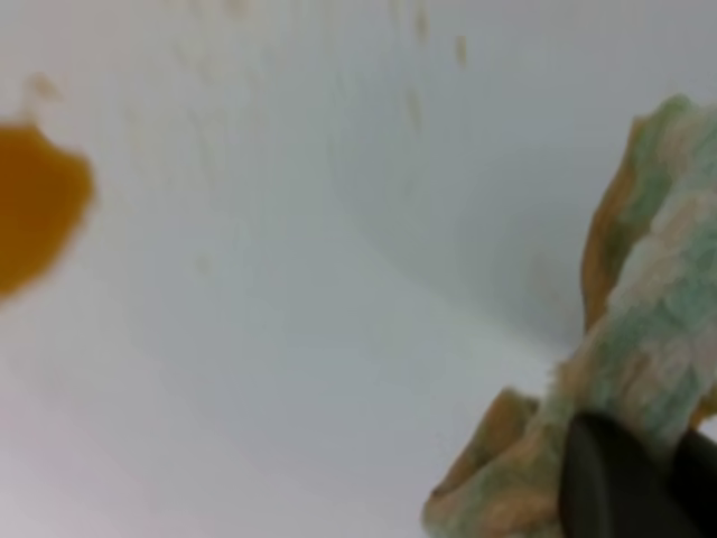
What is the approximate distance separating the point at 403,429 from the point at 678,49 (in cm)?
15.4

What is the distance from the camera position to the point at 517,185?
23.1 centimetres

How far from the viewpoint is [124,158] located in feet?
0.735

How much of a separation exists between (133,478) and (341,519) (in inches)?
2.82

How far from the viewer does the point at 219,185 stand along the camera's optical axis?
22.7 centimetres

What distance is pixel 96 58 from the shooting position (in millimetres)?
220

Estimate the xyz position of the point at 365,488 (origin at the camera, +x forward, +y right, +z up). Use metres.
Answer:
(0.236, 0.007, -0.069)

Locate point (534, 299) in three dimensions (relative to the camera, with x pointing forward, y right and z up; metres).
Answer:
(0.233, 0.064, -0.004)

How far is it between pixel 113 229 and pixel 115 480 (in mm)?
85

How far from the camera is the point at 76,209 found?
0.223 meters

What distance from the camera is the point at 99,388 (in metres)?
0.229

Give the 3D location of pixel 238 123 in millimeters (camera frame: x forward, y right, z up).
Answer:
(226, -36, 55)

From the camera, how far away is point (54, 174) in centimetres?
22.2

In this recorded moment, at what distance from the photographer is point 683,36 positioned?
22.2cm

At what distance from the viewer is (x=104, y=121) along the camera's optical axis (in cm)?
22.3

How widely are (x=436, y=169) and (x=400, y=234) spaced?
0.082ft

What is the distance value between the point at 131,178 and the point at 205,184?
0.024 meters

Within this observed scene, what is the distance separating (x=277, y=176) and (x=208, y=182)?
0.074ft
